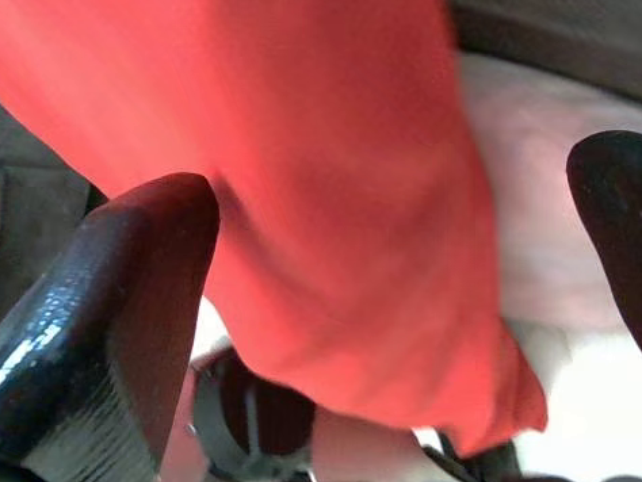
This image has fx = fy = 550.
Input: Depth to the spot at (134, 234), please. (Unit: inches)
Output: 2.8 inches
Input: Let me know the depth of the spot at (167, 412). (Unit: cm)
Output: 7.9 centimeters
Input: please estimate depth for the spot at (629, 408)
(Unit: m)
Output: 0.470 meters
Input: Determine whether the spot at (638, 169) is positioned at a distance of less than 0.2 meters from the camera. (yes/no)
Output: yes
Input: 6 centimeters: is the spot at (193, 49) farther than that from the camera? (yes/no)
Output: yes
